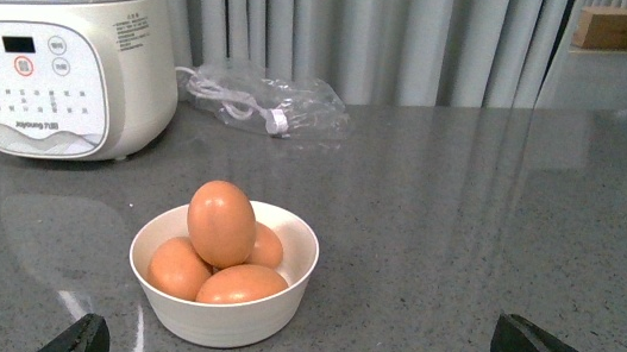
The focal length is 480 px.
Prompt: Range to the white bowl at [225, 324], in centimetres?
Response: I'd estimate 26.8 cm.

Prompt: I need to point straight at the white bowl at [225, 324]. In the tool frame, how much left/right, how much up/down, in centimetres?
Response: Move the gripper 2.4 cm left and 11.5 cm down.

